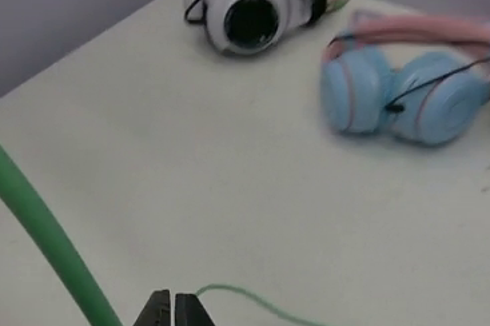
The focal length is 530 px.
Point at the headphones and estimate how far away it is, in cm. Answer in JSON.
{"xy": [249, 2], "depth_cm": 59.5}
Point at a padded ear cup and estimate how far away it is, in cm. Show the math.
Location: (355, 84)
Edge pixels: (357, 50), (357, 132)
Size in the image = 132 − 50 = 82 px
True size ≈ 7.8 cm
Distance = focal length × true size ÷ size in the image = 530 × 7.8 ÷ 82 = 50.4 cm
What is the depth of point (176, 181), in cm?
55.2
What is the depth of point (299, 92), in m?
0.595
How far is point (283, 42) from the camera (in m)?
0.665
